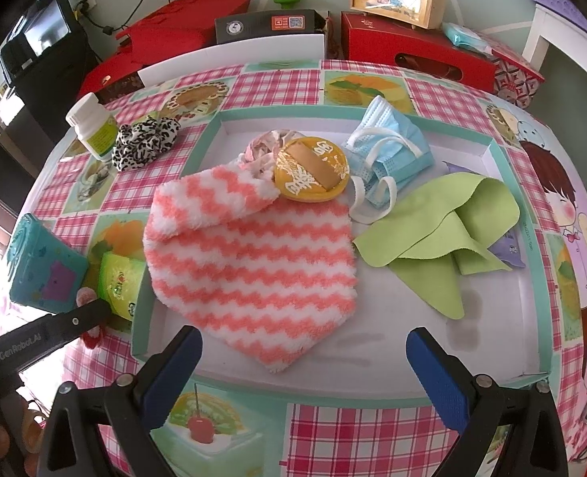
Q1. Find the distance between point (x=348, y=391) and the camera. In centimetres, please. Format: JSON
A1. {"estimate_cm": 12.5}

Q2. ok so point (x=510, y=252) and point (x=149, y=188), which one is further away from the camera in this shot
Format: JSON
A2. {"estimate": "point (x=149, y=188)"}

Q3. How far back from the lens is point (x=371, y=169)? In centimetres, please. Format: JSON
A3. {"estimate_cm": 16.5}

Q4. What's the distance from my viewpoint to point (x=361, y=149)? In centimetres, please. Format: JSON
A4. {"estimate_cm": 17.0}

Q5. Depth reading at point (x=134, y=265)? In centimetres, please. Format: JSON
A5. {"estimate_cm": 15.7}

